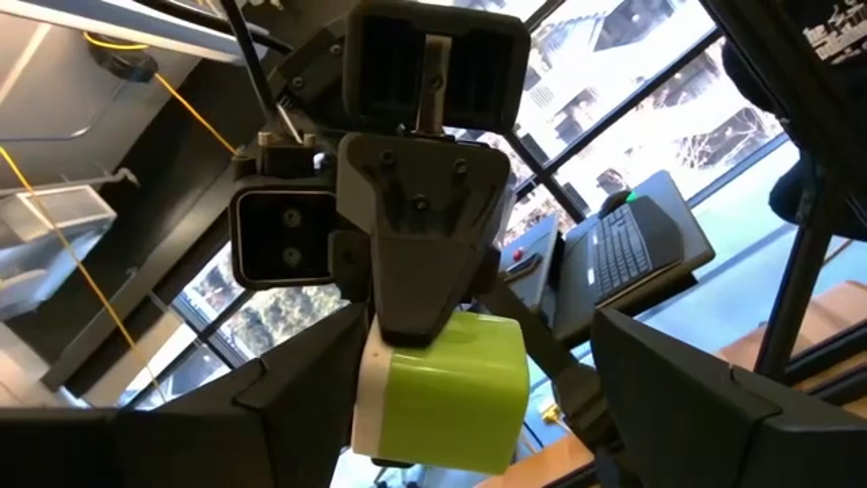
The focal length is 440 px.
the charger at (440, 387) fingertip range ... 0.020 meters.
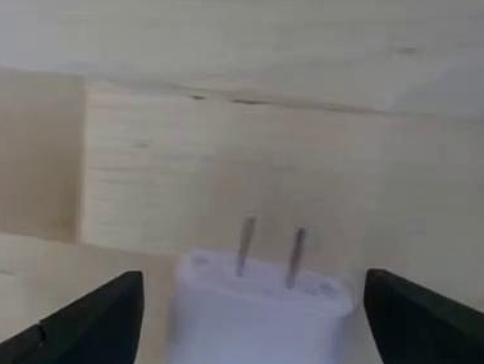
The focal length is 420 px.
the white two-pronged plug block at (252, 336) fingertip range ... 0.012 meters.
